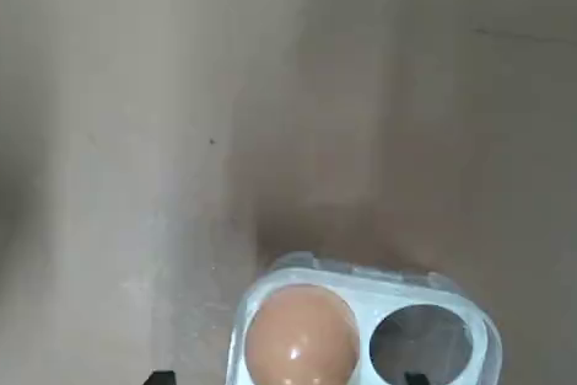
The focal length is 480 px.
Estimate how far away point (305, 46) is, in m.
0.194
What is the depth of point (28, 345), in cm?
22.8
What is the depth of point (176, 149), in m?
0.205
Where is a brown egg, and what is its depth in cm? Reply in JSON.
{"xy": [303, 336], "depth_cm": 16.6}
